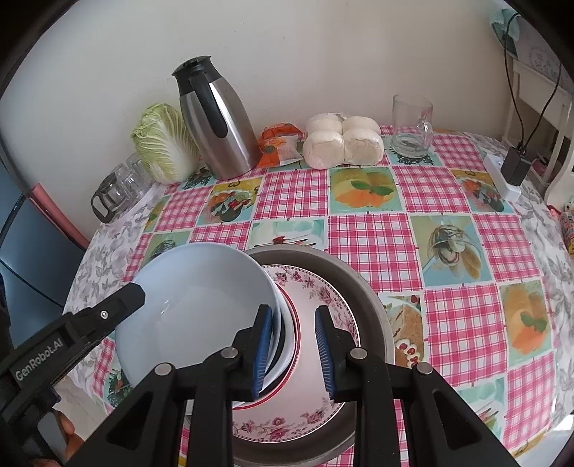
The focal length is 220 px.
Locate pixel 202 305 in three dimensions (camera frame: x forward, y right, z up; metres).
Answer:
(0.146, -0.064, -0.037)

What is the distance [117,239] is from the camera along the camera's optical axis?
1.493ft

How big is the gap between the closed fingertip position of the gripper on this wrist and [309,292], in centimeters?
9.5

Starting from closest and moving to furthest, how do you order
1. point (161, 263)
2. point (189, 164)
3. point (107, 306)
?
1. point (107, 306)
2. point (161, 263)
3. point (189, 164)

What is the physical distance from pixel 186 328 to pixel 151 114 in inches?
18.23

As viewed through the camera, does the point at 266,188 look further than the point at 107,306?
Yes

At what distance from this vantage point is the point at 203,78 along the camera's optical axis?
0.815 feet

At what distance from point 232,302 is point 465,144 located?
0.575m

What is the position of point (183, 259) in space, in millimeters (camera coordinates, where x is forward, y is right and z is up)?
(146, -78, -4)

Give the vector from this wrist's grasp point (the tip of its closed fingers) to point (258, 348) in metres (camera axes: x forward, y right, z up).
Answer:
(-0.048, -0.014, -0.001)

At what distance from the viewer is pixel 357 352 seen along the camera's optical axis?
0.079 m

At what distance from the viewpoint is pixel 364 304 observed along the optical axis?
0.187 m

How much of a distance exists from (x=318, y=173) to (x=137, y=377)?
396mm

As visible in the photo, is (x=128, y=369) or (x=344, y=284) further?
(x=344, y=284)

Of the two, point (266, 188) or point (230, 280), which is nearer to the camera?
point (230, 280)

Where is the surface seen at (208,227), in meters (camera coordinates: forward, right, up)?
(0.379, -0.149, 0.047)

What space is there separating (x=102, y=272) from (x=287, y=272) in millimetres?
500

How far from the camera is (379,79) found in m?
0.374

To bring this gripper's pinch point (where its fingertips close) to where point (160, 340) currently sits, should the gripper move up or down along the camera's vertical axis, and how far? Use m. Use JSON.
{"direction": "down", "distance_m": 0.025}

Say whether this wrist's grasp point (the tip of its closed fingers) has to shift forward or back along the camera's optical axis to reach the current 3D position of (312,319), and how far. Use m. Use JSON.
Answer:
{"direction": "forward", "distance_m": 0.086}

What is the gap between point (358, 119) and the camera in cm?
34.7

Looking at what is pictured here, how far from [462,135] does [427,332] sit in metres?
0.509

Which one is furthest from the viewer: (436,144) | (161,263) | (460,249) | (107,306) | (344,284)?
(436,144)

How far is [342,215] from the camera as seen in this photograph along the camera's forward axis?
1.061 feet

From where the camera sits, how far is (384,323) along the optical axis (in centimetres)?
16.9

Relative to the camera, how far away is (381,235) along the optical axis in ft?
0.949

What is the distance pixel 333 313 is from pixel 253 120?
0.531 m
